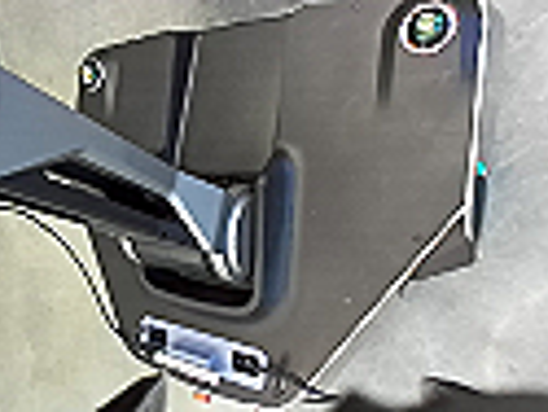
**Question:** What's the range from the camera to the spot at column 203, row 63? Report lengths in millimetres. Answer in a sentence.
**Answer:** The photo places the spot at column 203, row 63 at a depth of 632 mm.

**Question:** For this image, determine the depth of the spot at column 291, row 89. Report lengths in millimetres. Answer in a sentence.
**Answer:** The camera depth at the spot at column 291, row 89 is 511 mm.

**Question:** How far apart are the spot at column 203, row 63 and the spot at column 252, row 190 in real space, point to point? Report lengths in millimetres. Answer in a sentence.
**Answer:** The straight-line distance between the spot at column 203, row 63 and the spot at column 252, row 190 is 272 mm.

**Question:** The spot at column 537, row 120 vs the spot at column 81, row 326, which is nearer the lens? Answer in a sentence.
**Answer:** The nearer to the camera, of the spot at column 537, row 120 and the spot at column 81, row 326, is the spot at column 537, row 120.

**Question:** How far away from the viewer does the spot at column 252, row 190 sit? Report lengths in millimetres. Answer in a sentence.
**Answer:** The distance between the camera and the spot at column 252, row 190 comes out to 485 mm.

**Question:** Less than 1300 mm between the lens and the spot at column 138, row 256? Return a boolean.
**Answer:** true

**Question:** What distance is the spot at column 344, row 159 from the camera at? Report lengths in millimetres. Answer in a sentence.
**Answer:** The spot at column 344, row 159 is at a depth of 480 mm.

